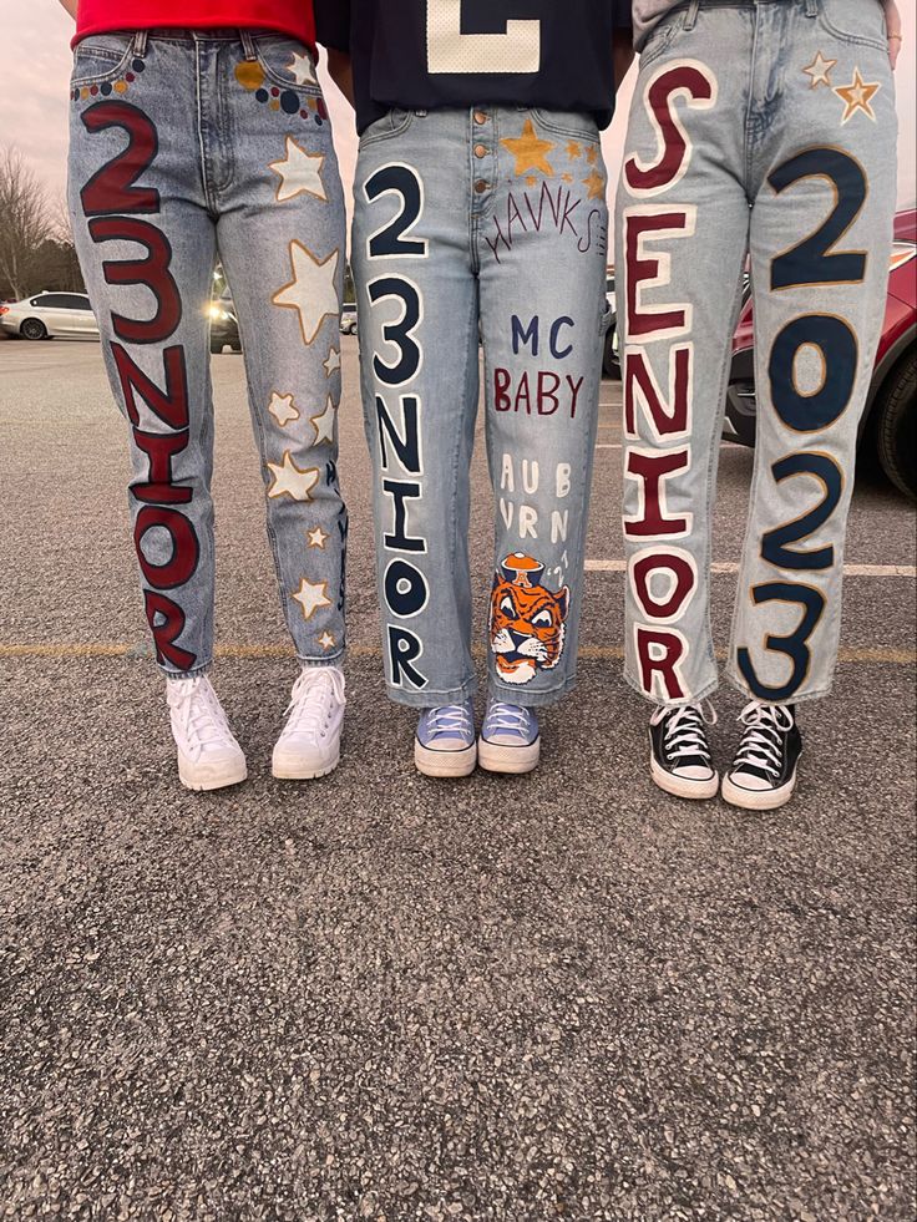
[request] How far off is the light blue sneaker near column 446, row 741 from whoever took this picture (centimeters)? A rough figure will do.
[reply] About 163cm
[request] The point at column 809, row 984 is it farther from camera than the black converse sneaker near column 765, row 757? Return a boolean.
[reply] False
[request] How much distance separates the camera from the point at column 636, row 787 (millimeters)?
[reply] About 1633mm
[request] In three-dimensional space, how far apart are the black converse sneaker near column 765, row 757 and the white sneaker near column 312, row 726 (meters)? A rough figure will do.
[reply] About 0.70m
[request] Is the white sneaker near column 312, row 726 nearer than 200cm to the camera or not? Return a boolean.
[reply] True
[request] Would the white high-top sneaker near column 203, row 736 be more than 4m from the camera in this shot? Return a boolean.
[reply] False
